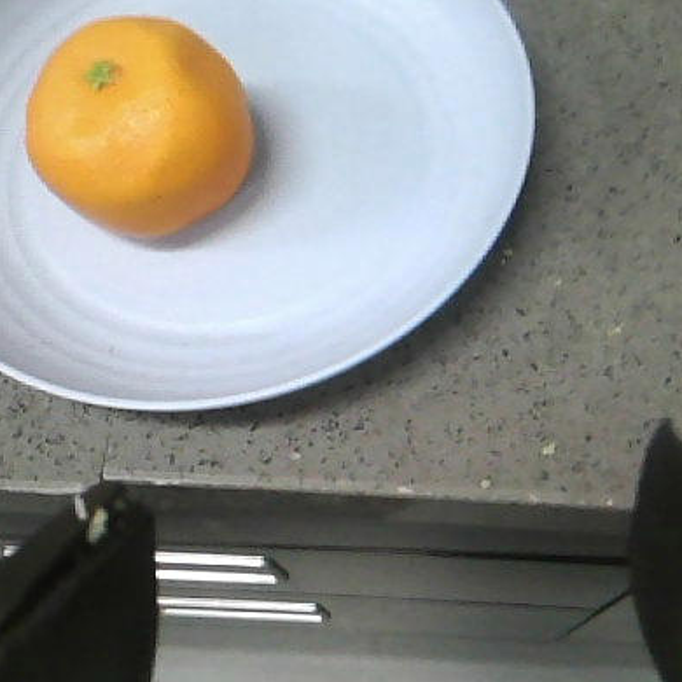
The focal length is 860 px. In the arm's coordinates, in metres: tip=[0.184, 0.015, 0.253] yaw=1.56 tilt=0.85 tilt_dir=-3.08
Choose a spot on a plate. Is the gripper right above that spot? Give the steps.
Plate: pixel (371, 46)
Where the gripper would land: (437, 657)
Error right in the image ≈ -0.013 m
Error up in the image ≈ 0.223 m
Image right, in the arm's axes = (cos(yaw), sin(yaw)) = (cos(1.56), sin(1.56)) = (0.011, 1.000)
Image up, in the arm's axes = (-sin(yaw), cos(yaw)) = (-1.000, 0.011)
Move = error right · image right + error up · image up = -0.013 · (0.011, 1.000) + 0.223 · (-1.000, 0.011) = (-0.223, -0.011) m
New position = tip + move = (0.184, 0.015) + (-0.223, -0.011) = (-0.039, 0.004) m
Length of the move = √((-0.223)² + (-0.011)²) = 0.223 m
Lined up (within 0.02 m)? 0.223 ≥ 0.02, so no
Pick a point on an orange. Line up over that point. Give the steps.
Orange: pixel (139, 128)
Where the gripper would land: (437, 657)
Error right in the image ≈ -0.081 m
Error up in the image ≈ 0.146 m
Image right, in the arm's axes = (cos(yaw), sin(yaw)) = (cos(1.56), sin(1.56)) = (0.011, 1.000)
Image up, in the arm's axes = (-sin(yaw), cos(yaw)) = (-1.000, 0.011)
Move = error right · image right + error up · image up = -0.081 · (0.011, 1.000) + 0.146 · (-1.000, 0.011) = (-0.147, -0.079) m
New position = tip + move = (0.184, 0.015) + (-0.147, -0.079) = (0.037, -0.064) m
Length of the move = √((-0.147)² + (-0.079)²) = 0.167 m
Already lined up (within 0.02 m)? 0.167 ≥ 0.02, so no
